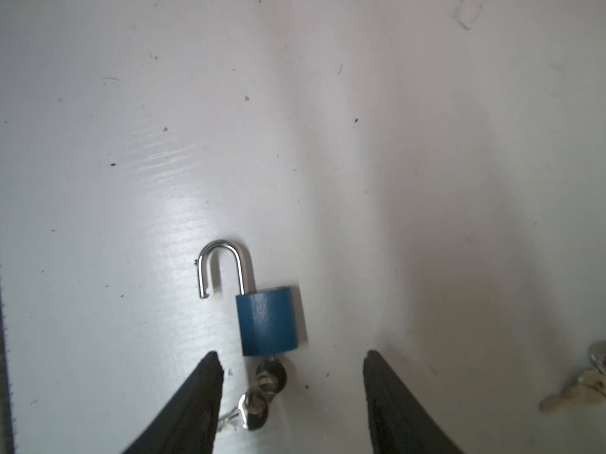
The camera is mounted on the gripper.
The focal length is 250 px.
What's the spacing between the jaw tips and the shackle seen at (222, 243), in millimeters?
~57 millimeters
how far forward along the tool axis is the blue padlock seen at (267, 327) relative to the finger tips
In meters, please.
~0.017 meters
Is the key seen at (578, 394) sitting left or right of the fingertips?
right
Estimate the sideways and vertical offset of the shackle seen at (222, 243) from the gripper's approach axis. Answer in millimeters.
left 32 millimeters; up 25 millimeters
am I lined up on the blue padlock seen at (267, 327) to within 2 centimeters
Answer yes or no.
yes
